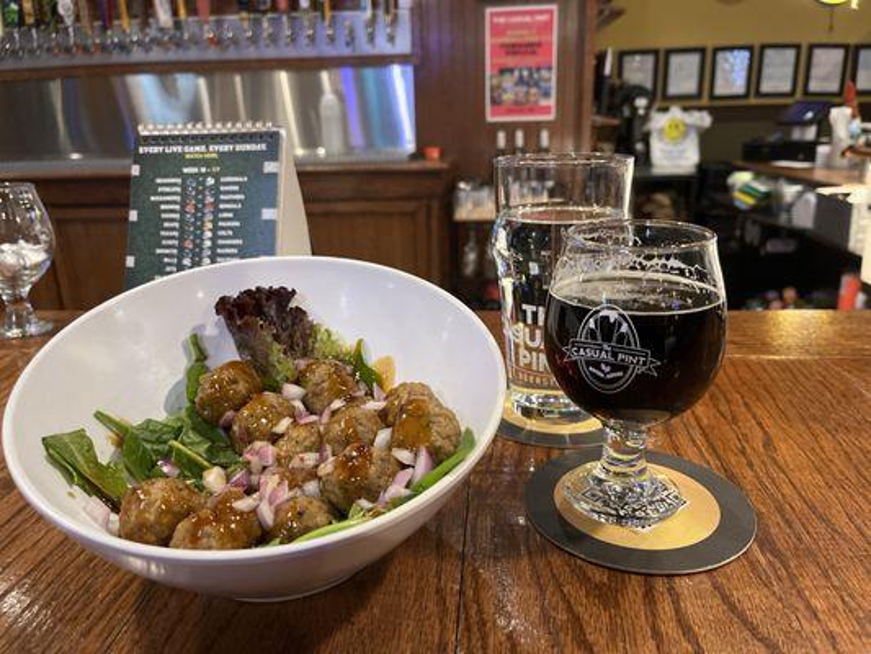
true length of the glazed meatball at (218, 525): 34 millimetres
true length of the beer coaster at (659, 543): 104 millimetres
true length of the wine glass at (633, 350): 132 millimetres
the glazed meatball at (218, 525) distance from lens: 400 millimetres
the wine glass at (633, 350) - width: 78 millimetres
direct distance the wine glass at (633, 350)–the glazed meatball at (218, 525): 187 millimetres
